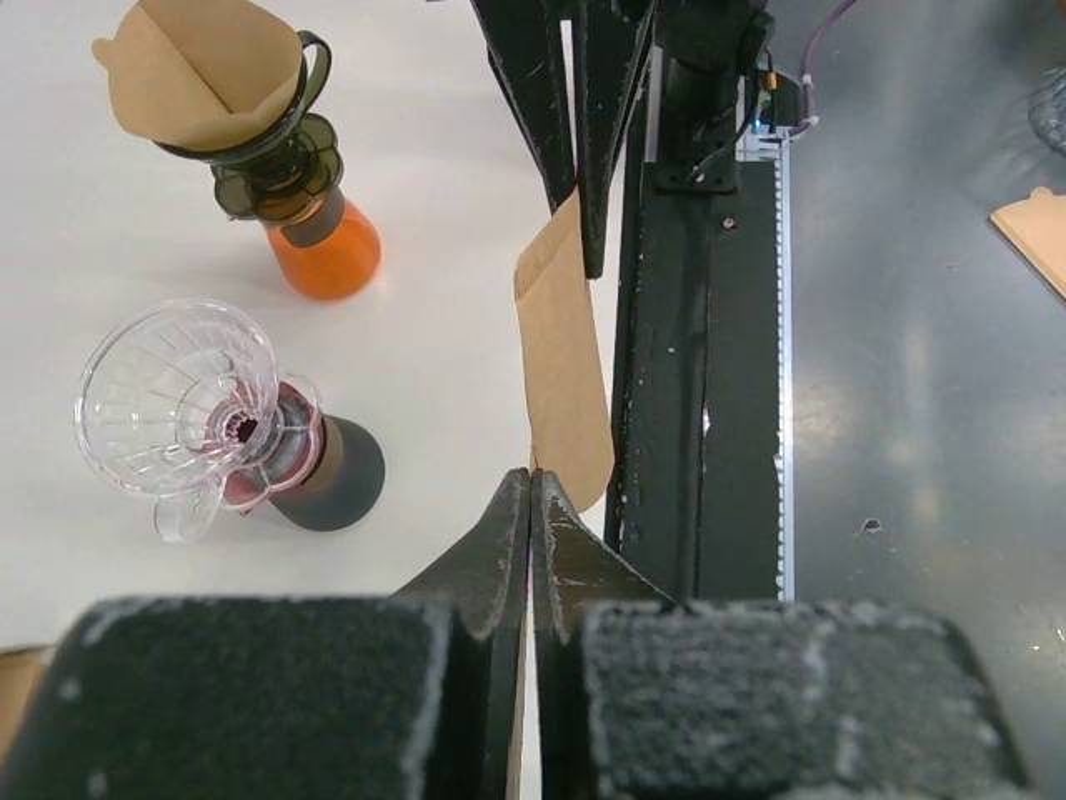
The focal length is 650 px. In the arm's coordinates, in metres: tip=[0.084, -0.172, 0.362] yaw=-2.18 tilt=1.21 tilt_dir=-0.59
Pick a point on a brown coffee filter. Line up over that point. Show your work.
Brown coffee filter: at (202, 70)
Going straight down, the gripper lands at: (567, 583)
Offset right in the picture ≈ -0.220 m
Offset up in the picture ≈ 0.304 m
Picture right, in the arm's axes = (cos(yaw), sin(yaw)) = (cos(-2.18), sin(-2.18)) = (-0.572, -0.820)
Picture up, in the arm's axes = (-sin(yaw), cos(yaw)) = (0.820, -0.572)
Move = offset right × picture right + offset up × picture up = -0.220 × (-0.572, -0.820) + 0.304 × (0.820, -0.572) = (0.375, 0.007) m
Target = tip + move = (0.084, -0.172) + (0.375, 0.007) = (0.459, -0.165) m
Distance to move = √(0.375² + 0.007²) = 0.375 m
Lined up before moving (within 0.02 m)? 0.375 ≥ 0.02, so no
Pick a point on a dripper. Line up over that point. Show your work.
Dripper: at (190, 420)
Going straight down, the gripper lands at: (567, 583)
Offset right in the picture ≈ -0.217 m
Offset up in the picture ≈ 0.085 m
Picture right, in the arm's axes = (cos(yaw), sin(yaw)) = (cos(-2.18), sin(-2.18)) = (-0.572, -0.820)
Picture up, in the arm's axes = (-sin(yaw), cos(yaw)) = (0.820, -0.572)
Move = offset right × picture right + offset up × picture up = -0.217 × (-0.572, -0.820) + 0.085 × (0.820, -0.572) = (0.194, 0.129) m
Target = tip + move = (0.084, -0.172) + (0.194, 0.129) = (0.278, -0.043) m
Distance to move = √(0.194² + 0.129²) = 0.233 m
Lined up before moving (within 0.02 m)? 0.233 ≥ 0.02, so no
